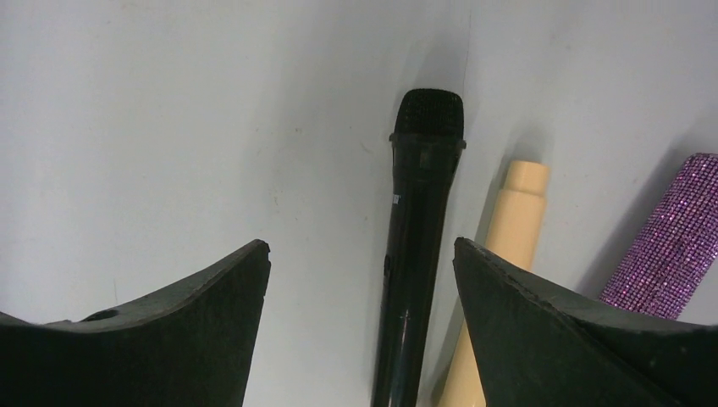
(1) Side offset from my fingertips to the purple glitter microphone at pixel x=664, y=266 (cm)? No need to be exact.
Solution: Maybe 18 cm to the right.
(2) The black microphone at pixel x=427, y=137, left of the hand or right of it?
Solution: The answer is right.
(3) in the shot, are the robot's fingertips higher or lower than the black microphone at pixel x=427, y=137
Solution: In the shot, the robot's fingertips appear lower than the black microphone at pixel x=427, y=137.
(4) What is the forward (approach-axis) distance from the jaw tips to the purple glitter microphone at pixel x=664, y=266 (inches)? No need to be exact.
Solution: Approx. 1 in.
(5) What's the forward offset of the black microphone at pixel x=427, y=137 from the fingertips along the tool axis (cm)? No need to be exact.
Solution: 9 cm from the fingertips.
